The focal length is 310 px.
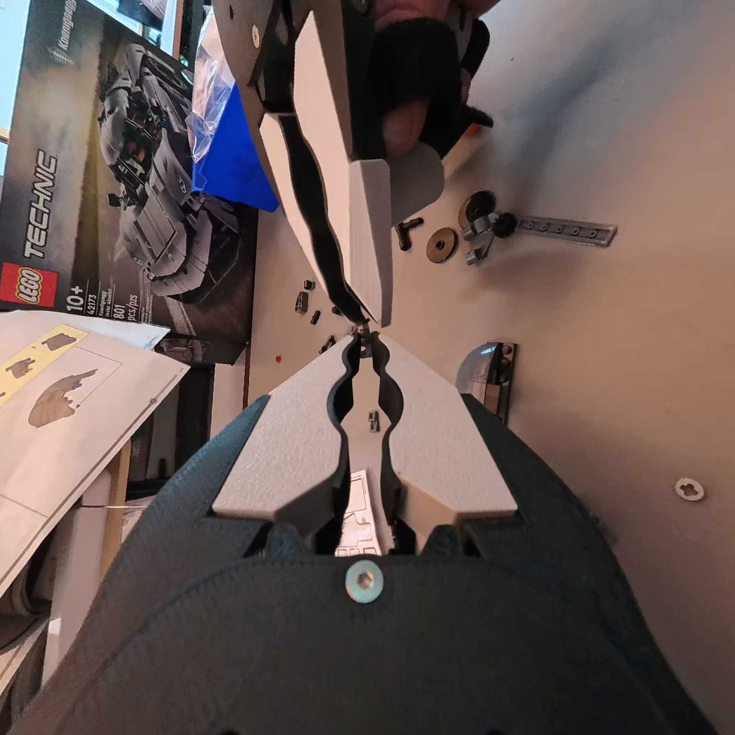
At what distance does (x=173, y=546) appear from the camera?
0.188 feet

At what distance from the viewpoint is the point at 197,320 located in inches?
16.91

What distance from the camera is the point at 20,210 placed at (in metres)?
0.321

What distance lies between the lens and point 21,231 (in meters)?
0.321

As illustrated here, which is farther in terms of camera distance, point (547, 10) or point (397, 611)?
point (547, 10)

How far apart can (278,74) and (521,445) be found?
166mm

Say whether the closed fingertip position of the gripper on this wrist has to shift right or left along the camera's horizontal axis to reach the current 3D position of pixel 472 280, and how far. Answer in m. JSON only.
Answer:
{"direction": "right", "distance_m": 0.067}

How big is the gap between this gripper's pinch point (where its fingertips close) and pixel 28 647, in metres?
0.303

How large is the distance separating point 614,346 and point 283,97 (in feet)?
0.600

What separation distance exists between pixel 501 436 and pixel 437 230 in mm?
180

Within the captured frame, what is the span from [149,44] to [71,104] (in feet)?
0.483

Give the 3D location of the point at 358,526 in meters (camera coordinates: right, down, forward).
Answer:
(-0.007, 0.128, 0.249)

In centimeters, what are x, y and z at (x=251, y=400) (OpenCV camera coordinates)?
(-16.9, 4.8, 44.9)

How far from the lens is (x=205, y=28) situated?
11.16 inches

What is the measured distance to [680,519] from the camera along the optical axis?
120 millimetres

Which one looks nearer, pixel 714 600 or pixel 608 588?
pixel 608 588

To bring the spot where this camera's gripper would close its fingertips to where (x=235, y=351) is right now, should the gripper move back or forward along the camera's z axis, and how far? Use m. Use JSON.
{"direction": "forward", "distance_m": 0.334}

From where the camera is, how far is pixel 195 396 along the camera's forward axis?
1.226 m

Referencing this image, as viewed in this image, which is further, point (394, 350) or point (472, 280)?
point (472, 280)

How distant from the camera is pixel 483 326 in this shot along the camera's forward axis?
189 mm

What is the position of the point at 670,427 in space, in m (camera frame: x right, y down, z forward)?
(0.122, 0.024, 0.124)

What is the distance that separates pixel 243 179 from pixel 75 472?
35.3cm

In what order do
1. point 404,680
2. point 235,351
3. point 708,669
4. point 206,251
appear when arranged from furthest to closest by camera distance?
point 235,351, point 206,251, point 708,669, point 404,680

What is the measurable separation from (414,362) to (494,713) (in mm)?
85

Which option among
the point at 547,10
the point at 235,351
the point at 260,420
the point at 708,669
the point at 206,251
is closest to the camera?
the point at 260,420

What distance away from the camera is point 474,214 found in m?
0.197

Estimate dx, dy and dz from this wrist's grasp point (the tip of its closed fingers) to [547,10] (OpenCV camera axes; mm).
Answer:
(103, -188, 24)
